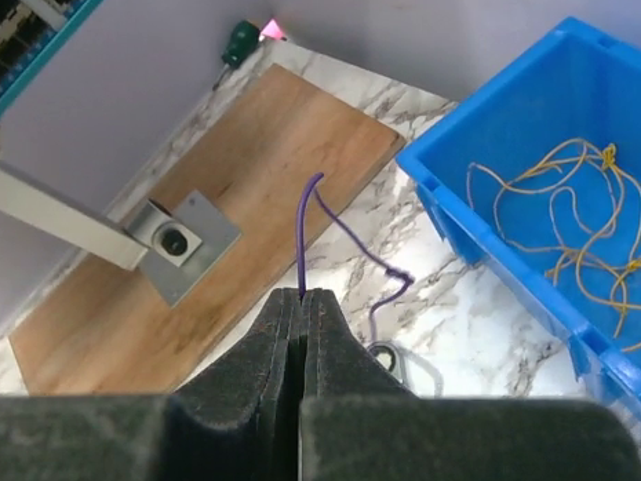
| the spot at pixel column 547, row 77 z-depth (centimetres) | 36.0 |
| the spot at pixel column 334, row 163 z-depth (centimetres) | 52.2 |
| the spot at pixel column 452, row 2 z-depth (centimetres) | 43.7 |
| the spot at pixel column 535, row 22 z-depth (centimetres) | 39.1 |
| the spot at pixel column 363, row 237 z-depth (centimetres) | 48.2 |
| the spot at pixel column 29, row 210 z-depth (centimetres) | 42.1 |
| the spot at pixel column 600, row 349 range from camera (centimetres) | 25.5 |
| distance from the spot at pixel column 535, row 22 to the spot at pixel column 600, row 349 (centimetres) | 25.4 |
